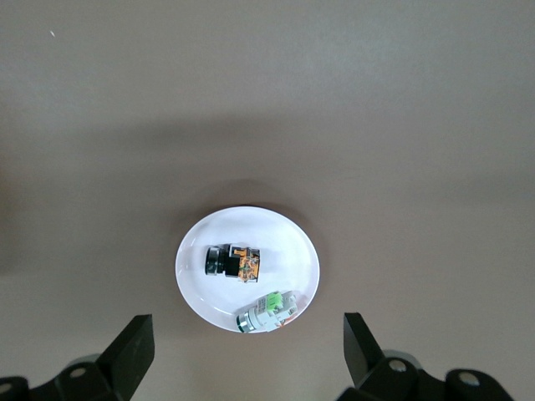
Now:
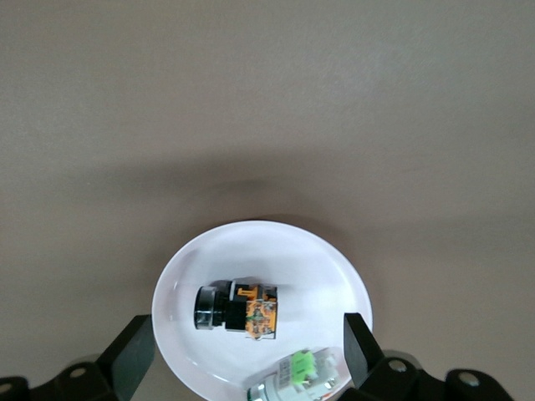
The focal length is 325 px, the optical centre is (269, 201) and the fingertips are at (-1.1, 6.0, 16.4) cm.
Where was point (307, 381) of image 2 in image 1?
[276, 309]
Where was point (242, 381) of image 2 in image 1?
[233, 312]
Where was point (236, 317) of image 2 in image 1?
[232, 267]
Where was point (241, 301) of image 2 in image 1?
[236, 258]
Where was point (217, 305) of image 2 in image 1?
[220, 259]
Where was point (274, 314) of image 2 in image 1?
[257, 266]
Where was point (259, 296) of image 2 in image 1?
[248, 255]
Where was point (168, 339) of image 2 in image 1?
[185, 282]
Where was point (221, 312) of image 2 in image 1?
[223, 264]
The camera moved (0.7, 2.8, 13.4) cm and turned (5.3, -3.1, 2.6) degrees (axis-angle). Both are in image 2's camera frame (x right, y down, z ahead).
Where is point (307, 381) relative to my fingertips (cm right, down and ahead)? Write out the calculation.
In image 1: (276, 309)
Lens distortion: small
With the camera's turn undone = (276, 309) rotated by (-5.3, 3.1, -2.6) degrees = (300, 343)
Disparity in y = 343 - 381 = -38 px
Pixels from centre = 343 - 201 = 142 px
Depth = (focal length × move down - pixels from centre × move ahead) / disparity = (325 × 2.8 - 142 × 13.4) / (-38) = (910 - 1902.8) / (-38) = -992.8 / (-38) = 26.1 cm
Right of the camera ≈ 3.1 cm
Down from the camera ≈ 14.6 cm
From the fingertips = (right, down, depth) - fingertips = (3.1, 14.6, 26.1) - (-1.1, 6.0, 16.4) = (4.2, 8.6, 9.7) cm
Between the fingers? no
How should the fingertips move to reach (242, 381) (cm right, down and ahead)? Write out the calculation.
In image 1: (233, 312)
Lens distortion: small
With the camera's turn undone = (233, 312) rotated by (-5.3, 3.1, -2.6) degrees = (256, 347)
Disparity in y = 347 - 381 = -34 px
Pixels from centre = 347 - 201 = 146 px
Depth = (focal length × move down - pixels from centre × move ahead) / disparity = (325 × 2.8 - 146 × 13.4) / (-34) = (910 - 1956.4) / (-34) = -1046.4 / (-34) = 30.8 cm
Right of the camera ≈ -2.5 cm
Down from the camera ≈ 17.2 cm
From the fingertips = (right, down, depth) - fingertips = (-2.5, 17.2, 30.8) - (-1.1, 6.0, 16.4) = (-1.4, 11.2, 14.4) cm
Between the fingers? no
